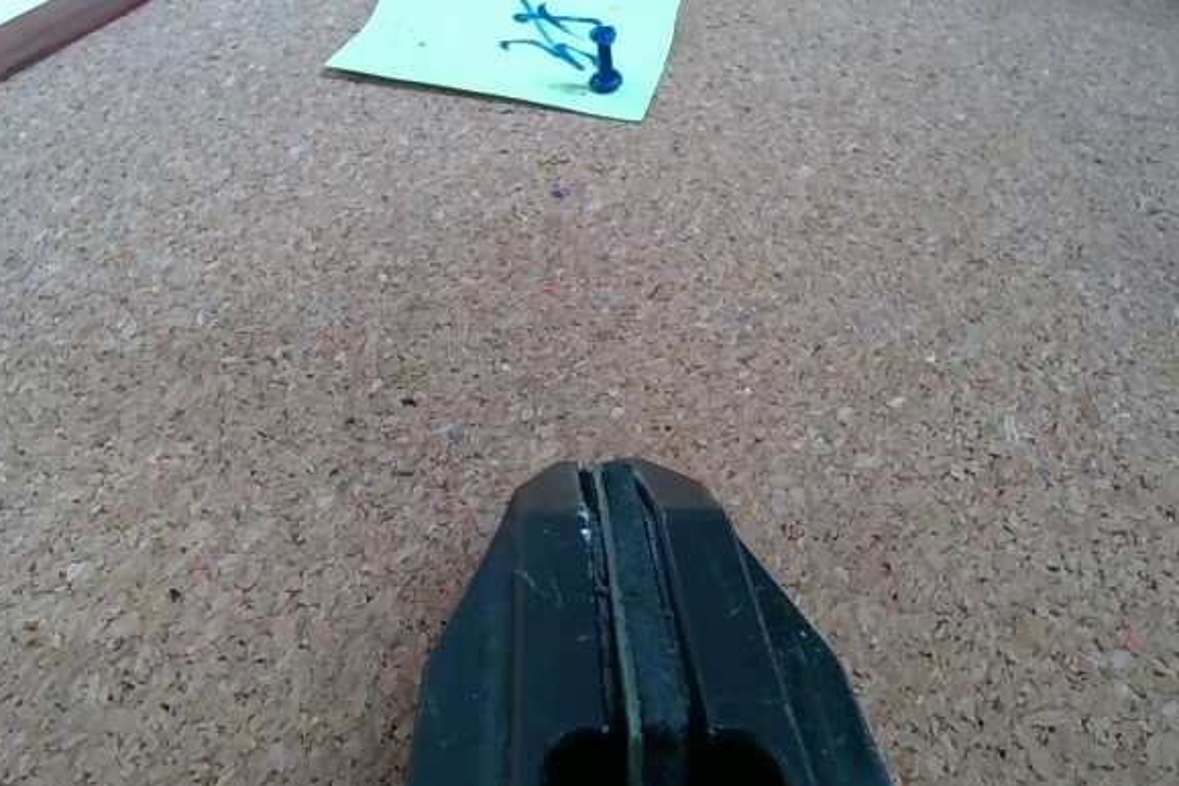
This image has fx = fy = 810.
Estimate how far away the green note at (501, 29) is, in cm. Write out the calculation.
True size ≈ 7.5 cm
Edge pixels: (375, 7), (666, 58)
Apparent size = sqrt((666 - 375)^2 + (58 - 7)^2) = 295 px
Distance = focal length * true size / apparent size = 810 * 7.5 / 295 = 20.6 cm
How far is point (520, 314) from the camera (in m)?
0.132
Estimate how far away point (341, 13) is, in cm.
20.1
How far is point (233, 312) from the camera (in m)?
0.132
